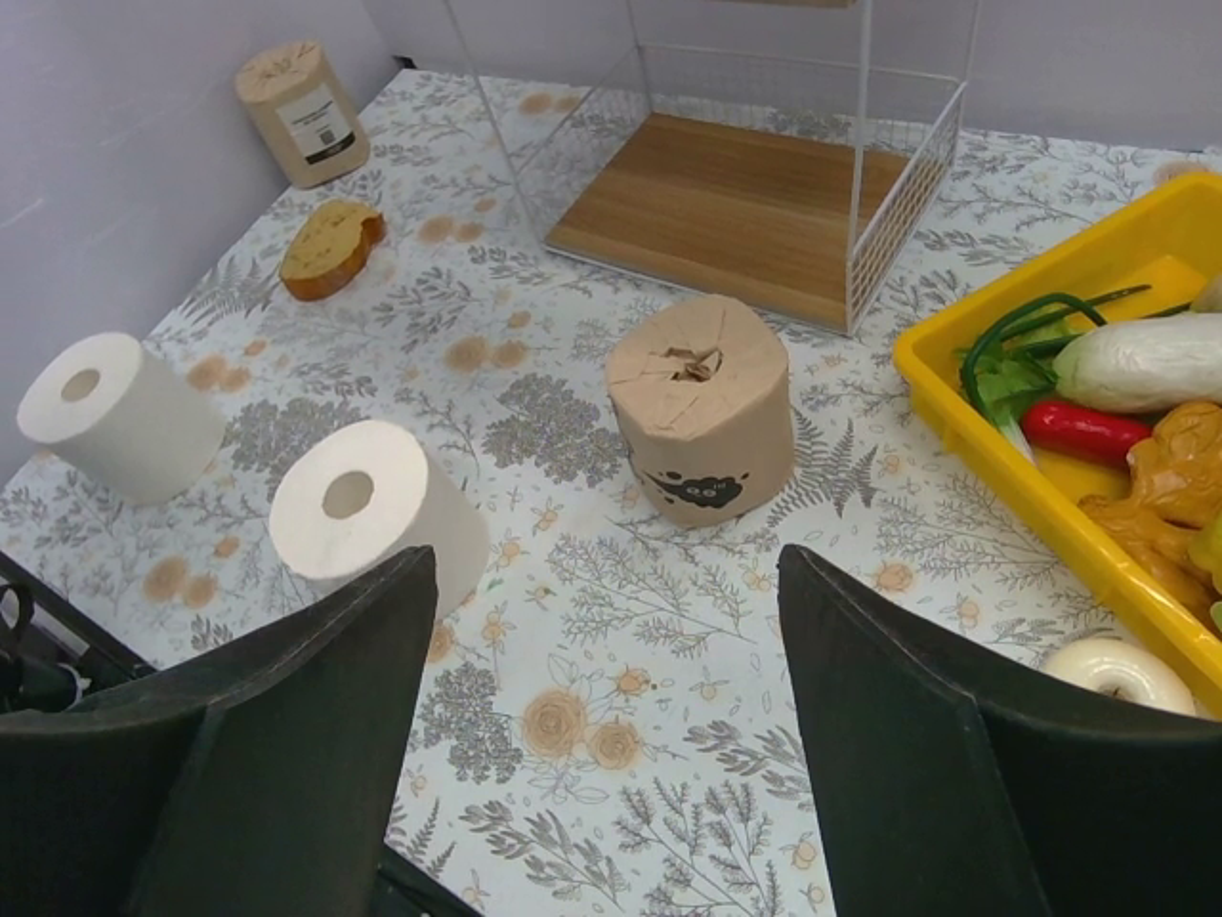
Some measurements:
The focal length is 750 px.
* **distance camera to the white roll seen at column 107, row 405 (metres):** 0.569
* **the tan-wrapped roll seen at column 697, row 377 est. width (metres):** 0.098
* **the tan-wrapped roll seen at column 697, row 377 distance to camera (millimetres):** 446
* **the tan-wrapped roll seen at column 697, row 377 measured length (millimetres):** 140
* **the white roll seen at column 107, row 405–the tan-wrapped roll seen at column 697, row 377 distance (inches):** 17.9
